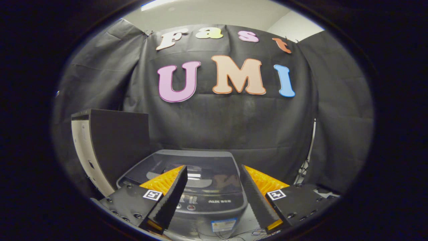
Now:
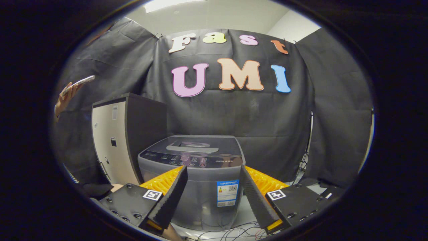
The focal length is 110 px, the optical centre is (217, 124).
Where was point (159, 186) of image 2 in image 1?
on the gripper
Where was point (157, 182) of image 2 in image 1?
on the gripper
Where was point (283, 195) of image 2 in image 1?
on the gripper
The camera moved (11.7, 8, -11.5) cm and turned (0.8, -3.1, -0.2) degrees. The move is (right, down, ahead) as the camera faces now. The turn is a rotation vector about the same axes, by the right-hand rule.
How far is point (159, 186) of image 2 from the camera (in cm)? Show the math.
Same point in image 1: it moves with the camera, so can't triangulate
Depth by eye ≈ 8.1 cm
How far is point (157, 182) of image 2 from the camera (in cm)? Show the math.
Same point in image 1: it moves with the camera, so can't triangulate
Depth by eye ≈ 8.7 cm
